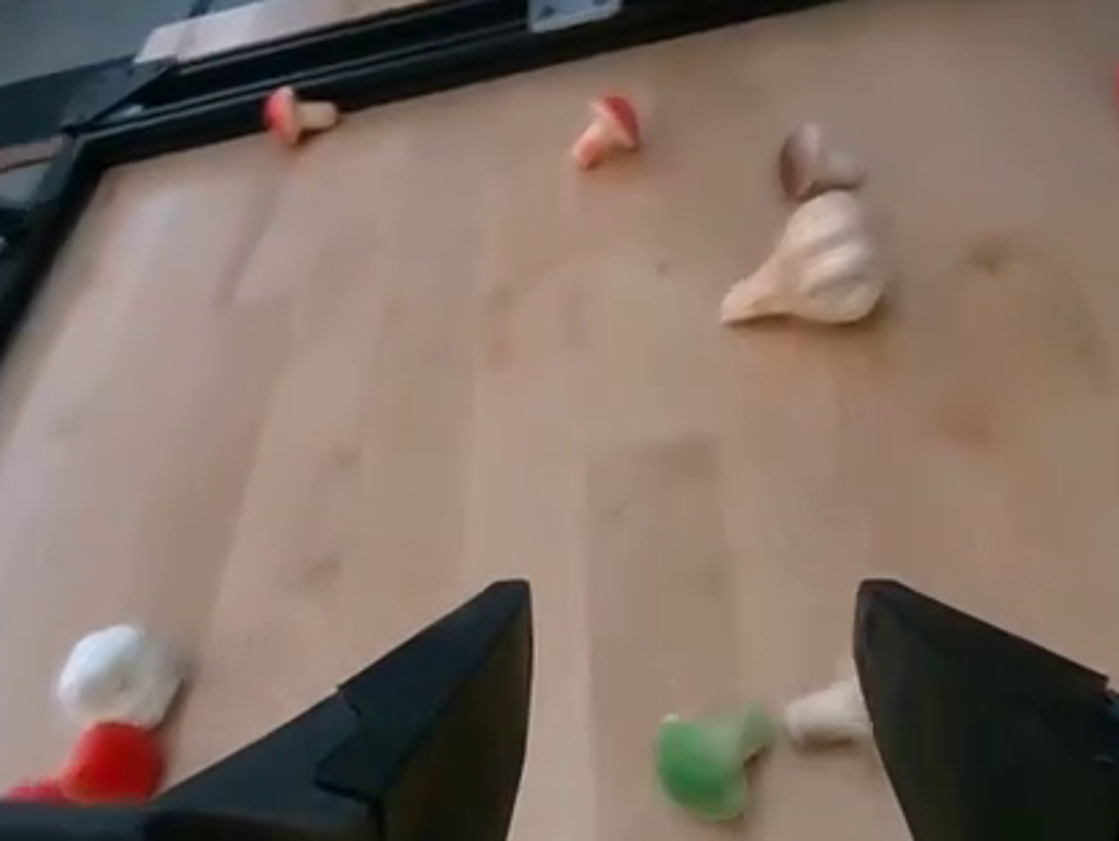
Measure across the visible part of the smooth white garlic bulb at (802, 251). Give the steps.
True size ≈ 4.1 cm
Endpoints: (802, 204), (802, 317)
Size in pixels = 317 − 204 = 113 px
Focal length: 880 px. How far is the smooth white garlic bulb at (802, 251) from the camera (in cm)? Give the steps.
Distance from the camera = focal length × true size / size in pixels = 880 × 4.1 / 113 = 31.9 cm
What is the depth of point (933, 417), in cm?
30.3
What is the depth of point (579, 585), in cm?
29.3
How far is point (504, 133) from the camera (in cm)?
46.6
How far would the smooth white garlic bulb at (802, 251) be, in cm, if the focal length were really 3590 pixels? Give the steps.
Distance from the camera = focal length × true size / size in pixels = 3590 × 4.1 / 113 = 130.3 cm
